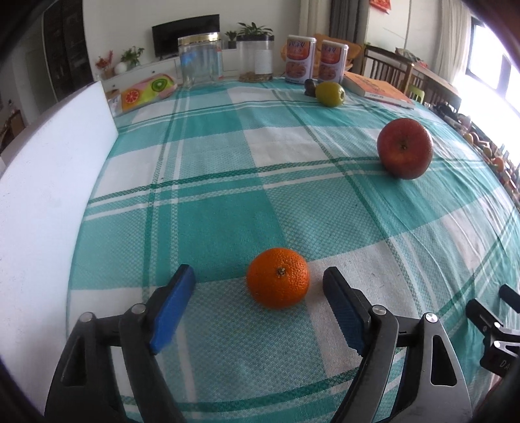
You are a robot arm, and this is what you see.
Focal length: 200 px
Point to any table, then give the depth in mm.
<227, 163>, 186 mm
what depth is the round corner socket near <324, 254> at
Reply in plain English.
This image doesn't seem to have a round corner socket in it.
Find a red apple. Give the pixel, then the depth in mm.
<405, 147>, 150 mm
